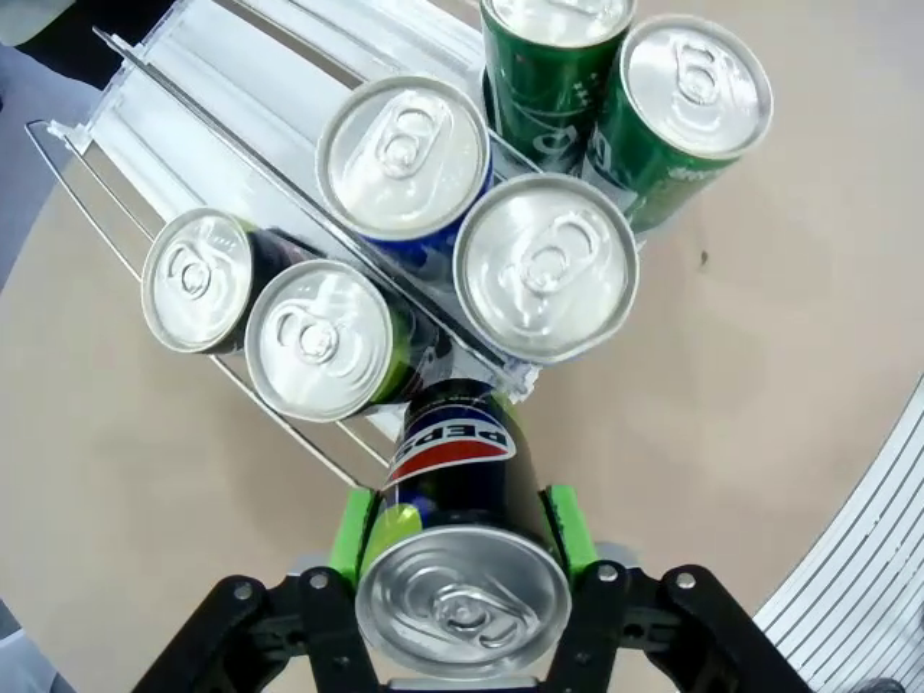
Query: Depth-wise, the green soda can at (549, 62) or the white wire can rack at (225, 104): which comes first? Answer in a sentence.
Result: The green soda can sits closer.
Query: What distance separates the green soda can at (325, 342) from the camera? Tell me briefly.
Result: About 16.1 cm from the camera.
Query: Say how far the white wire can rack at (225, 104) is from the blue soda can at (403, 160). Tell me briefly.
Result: Best guess: 22.7 cm.
